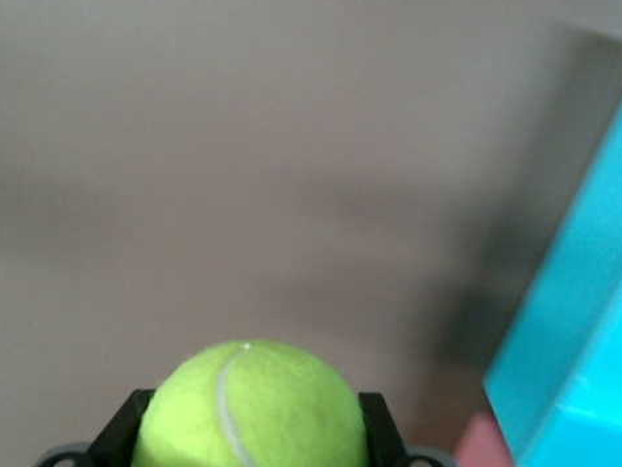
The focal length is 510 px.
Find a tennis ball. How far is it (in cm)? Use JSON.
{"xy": [252, 451], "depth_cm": 11.9}
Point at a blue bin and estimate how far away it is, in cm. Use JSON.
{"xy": [600, 379], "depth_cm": 44.3}
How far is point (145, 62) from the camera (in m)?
0.358
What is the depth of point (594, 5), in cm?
34.8
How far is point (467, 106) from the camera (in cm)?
36.9
